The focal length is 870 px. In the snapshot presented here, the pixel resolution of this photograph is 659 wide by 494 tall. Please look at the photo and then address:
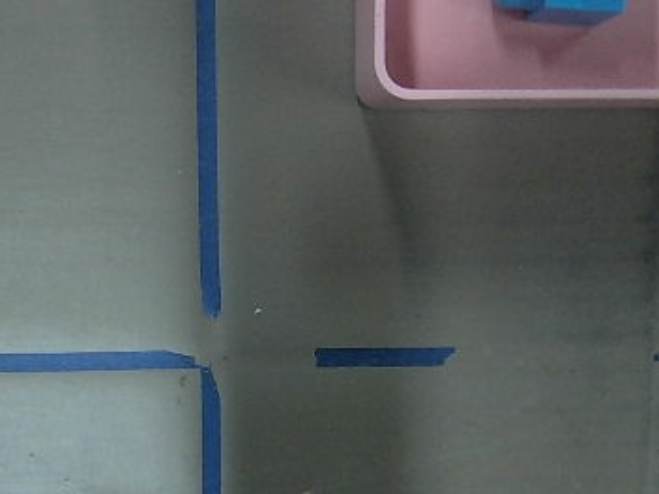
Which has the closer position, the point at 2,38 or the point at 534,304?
the point at 2,38

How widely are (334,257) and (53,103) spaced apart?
6.53 inches

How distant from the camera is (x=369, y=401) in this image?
46.8cm

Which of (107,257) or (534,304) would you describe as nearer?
(107,257)

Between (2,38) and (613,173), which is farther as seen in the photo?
(613,173)

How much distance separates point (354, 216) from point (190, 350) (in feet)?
0.37

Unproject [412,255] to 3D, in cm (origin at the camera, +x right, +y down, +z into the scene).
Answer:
(4.4, 0.5, 46.9)

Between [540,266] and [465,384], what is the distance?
2.91 inches

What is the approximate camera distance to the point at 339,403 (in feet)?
1.53

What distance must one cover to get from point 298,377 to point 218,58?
17.1 cm

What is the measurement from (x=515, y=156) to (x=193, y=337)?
194 mm

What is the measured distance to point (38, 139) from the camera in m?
0.44

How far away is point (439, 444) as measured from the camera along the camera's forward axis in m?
0.47

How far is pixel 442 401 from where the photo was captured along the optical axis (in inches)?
18.63

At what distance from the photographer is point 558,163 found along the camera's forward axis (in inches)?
18.81

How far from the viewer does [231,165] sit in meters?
0.45

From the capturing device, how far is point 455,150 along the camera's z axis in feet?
1.54

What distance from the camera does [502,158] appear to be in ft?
1.55

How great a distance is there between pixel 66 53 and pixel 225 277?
0.14m

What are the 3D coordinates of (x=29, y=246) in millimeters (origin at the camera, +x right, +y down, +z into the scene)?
(-156, -1, 441)

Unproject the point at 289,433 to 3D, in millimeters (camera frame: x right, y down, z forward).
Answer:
(-21, 100, 462)
